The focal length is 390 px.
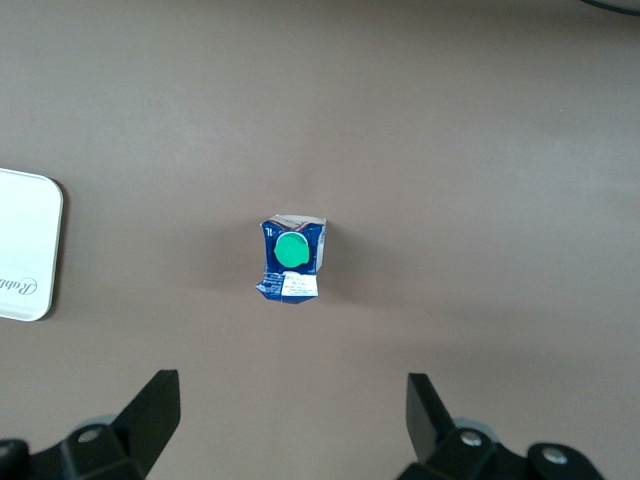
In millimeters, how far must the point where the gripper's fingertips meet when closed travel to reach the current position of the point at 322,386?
458

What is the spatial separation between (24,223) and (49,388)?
259 millimetres

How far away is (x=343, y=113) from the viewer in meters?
0.551

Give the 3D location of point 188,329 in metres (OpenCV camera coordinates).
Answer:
(-0.204, 0.134, 0.587)

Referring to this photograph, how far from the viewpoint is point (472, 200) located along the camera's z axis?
1.837 feet

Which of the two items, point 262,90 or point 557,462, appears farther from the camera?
point 262,90

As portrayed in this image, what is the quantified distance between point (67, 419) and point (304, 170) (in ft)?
1.771

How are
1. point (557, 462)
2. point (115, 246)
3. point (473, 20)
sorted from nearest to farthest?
point (557, 462)
point (473, 20)
point (115, 246)

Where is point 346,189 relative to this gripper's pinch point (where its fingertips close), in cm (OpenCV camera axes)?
(4.5, -13.5, 39.8)

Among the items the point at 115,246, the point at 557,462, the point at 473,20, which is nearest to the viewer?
the point at 557,462

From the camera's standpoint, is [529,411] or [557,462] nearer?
[557,462]

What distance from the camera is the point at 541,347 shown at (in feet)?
1.902

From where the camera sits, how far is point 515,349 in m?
0.581

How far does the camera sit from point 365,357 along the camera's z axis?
0.586m

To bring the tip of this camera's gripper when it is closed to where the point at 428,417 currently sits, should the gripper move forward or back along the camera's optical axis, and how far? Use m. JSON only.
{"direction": "back", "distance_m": 0.048}

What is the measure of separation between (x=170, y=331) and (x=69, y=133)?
0.327 m

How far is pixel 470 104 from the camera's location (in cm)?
54.6

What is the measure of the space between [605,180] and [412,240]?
11.46 inches

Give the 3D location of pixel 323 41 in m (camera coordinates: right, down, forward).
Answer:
(0.001, -0.281, 0.541)

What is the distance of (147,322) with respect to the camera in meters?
0.587

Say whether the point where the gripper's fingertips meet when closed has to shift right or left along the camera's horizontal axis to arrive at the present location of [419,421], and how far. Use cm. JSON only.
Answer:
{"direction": "right", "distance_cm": 4.3}

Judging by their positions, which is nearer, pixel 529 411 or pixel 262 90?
pixel 262 90

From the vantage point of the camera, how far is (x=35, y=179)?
1.847 ft

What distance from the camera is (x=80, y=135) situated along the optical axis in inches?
22.05

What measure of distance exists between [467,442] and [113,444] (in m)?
0.096

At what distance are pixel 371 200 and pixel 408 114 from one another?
132 mm

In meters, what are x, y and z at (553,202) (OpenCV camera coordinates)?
(0.336, -0.057, 0.558)
